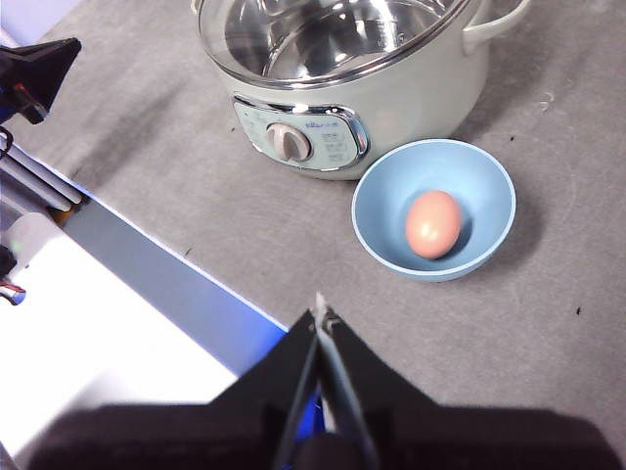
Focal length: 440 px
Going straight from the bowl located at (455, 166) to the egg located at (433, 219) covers six centimetres.
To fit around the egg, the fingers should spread four centimetres.
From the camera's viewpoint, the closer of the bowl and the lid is the bowl.
